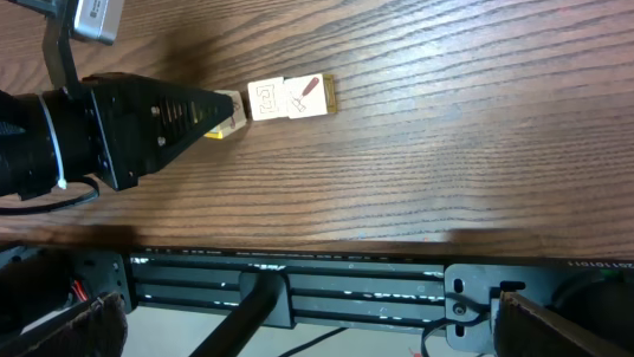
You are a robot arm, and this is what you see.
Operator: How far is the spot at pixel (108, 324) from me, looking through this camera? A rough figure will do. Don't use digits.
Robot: nine centimetres
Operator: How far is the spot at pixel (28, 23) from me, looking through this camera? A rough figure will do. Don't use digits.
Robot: thirty-nine centimetres
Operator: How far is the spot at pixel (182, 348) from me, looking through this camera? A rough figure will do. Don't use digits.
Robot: forty-two centimetres
